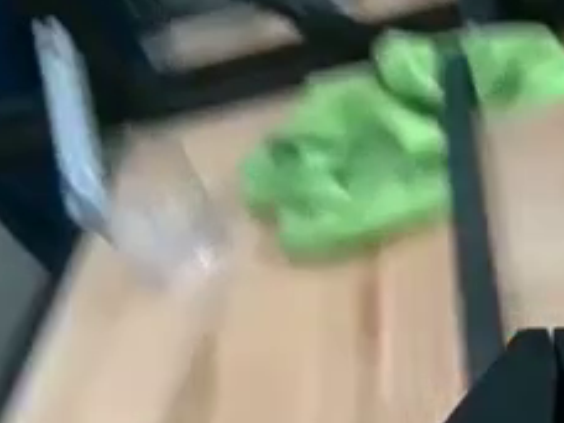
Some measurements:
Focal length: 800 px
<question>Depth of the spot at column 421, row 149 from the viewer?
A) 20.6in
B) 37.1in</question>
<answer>A</answer>
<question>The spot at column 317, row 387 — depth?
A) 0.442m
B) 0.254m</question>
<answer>A</answer>
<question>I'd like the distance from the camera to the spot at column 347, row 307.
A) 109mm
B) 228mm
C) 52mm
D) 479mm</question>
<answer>D</answer>
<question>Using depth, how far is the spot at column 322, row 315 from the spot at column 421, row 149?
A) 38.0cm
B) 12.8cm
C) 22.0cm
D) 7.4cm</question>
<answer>B</answer>
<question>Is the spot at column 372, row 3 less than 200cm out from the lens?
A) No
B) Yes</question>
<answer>B</answer>
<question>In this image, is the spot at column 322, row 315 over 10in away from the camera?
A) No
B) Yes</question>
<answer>B</answer>
